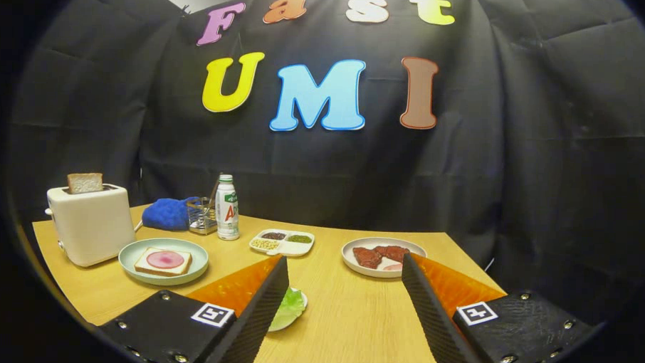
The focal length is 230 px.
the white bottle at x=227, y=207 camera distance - 60 centimeters
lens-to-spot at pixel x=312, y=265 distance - 51 centimeters
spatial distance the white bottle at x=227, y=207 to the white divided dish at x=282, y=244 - 19 centimeters
